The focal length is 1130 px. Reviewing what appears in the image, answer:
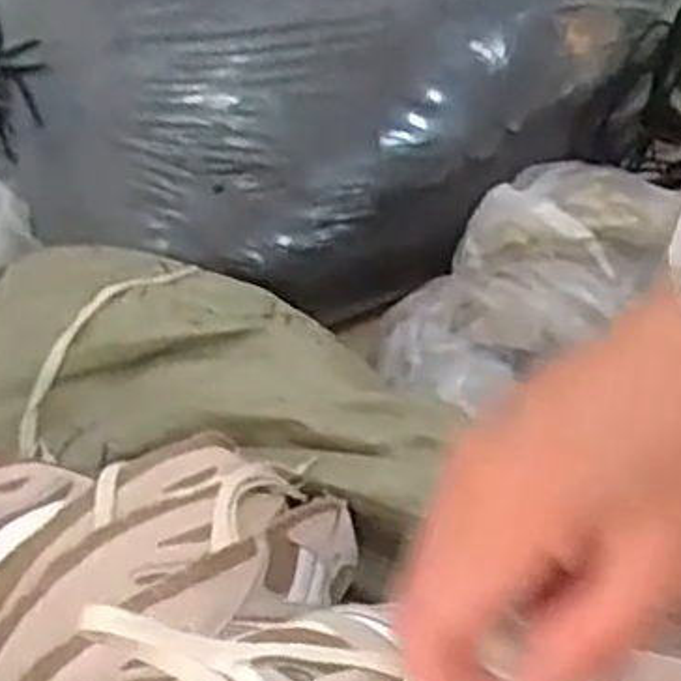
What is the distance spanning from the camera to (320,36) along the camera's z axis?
93.0cm

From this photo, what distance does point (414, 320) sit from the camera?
0.835m

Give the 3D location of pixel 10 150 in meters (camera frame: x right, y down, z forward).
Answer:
(-0.262, -0.149, 0.997)

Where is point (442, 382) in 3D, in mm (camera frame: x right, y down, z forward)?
(71, 29, 792)

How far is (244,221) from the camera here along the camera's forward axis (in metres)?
0.895

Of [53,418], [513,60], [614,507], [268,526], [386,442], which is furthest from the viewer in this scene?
[513,60]

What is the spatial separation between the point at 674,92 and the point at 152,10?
449 millimetres

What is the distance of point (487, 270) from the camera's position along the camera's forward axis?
2.930 feet

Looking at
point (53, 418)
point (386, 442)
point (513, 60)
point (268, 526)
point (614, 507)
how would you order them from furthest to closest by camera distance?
1. point (513, 60)
2. point (53, 418)
3. point (386, 442)
4. point (268, 526)
5. point (614, 507)

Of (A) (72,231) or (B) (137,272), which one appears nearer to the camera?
(B) (137,272)

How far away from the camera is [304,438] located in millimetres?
636

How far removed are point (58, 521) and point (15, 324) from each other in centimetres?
23.7

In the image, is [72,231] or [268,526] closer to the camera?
[268,526]

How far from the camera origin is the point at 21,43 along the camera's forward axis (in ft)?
3.284

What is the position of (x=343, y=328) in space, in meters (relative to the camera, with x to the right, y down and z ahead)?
(0.004, -0.008, 0.922)

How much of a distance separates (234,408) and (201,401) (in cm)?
2.0

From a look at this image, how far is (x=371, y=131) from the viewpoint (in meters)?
0.911

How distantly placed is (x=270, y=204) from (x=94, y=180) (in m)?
0.143

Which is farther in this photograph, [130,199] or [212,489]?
[130,199]

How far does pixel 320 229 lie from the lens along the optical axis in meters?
0.895

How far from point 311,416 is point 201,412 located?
60 mm

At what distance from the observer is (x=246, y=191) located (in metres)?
0.901

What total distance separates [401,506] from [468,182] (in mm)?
377
